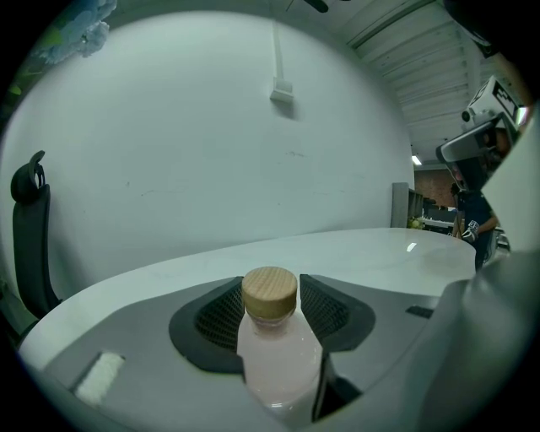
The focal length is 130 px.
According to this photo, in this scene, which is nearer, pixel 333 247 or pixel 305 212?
pixel 333 247

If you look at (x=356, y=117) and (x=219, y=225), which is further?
(x=356, y=117)

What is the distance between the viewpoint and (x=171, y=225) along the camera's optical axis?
33.3cm

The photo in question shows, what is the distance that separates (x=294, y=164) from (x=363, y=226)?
55.4 cm

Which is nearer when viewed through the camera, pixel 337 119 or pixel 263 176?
pixel 263 176

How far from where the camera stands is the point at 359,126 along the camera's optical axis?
57.2cm

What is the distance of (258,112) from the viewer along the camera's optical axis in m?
0.382

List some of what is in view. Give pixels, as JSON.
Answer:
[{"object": "bottle", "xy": [278, 358]}]

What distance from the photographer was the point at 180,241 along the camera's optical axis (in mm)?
347

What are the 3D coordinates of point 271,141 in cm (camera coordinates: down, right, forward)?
(-26.2, -0.1, 41.2)

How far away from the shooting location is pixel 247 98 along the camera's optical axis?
0.360 meters

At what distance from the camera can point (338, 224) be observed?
1.862ft

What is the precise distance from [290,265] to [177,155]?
44.7cm

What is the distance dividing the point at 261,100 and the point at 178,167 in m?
0.378

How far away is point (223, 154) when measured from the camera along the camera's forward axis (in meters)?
0.364

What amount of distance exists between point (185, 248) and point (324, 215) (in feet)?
1.785

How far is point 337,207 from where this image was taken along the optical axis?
0.553m

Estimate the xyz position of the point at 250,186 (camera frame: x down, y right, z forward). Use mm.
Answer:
(-97, -70, 406)
